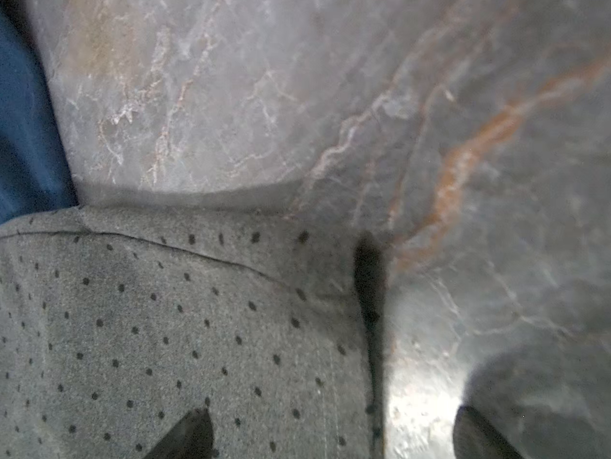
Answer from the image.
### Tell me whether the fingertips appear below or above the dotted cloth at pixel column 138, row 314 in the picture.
below

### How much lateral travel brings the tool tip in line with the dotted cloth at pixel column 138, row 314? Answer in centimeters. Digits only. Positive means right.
-9.7

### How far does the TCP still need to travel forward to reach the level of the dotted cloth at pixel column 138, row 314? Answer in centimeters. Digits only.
6.5

